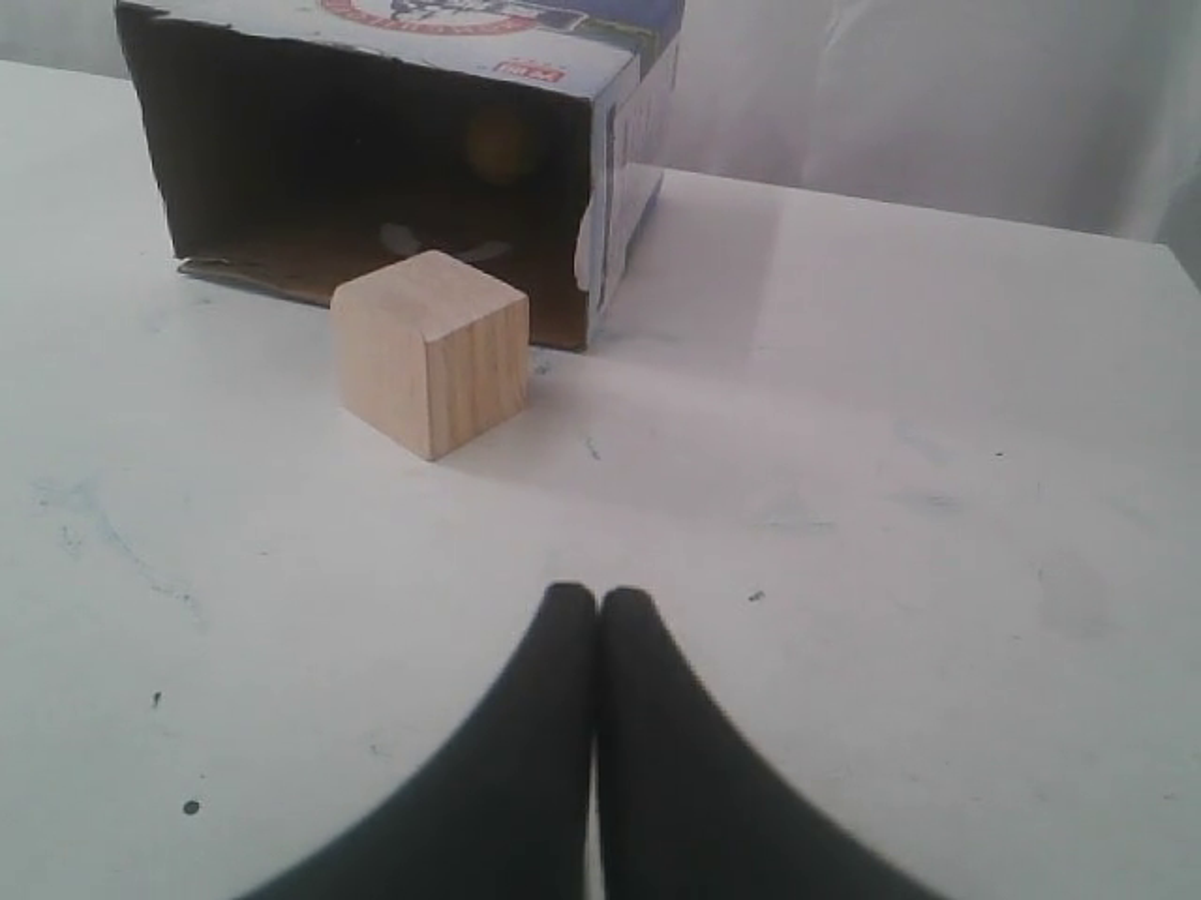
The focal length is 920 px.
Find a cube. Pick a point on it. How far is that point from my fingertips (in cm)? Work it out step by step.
Where the fingertips would meet: pixel (593, 657), depth ~ 12.0 cm
Cube: pixel (426, 347), depth ~ 36.5 cm
Forward = object depth - fingertip depth = 36.5 - 12.0 = 24.5 cm
Right of the fingertips ~ -6.7 cm
Down from the fingertips ~ -5.7 cm
Straight-line distance = sqrt(forward**2 + right**2 + down**2) = sqrt(24.5**2 + (-6.7)**2 + (-5.7)**2) = 26.0 cm
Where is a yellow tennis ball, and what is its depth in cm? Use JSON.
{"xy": [498, 143], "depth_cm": 62.6}
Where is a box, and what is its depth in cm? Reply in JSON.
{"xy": [631, 162], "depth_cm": 50.6}
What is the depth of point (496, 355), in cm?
40.1
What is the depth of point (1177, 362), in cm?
51.9
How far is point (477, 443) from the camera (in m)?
0.411
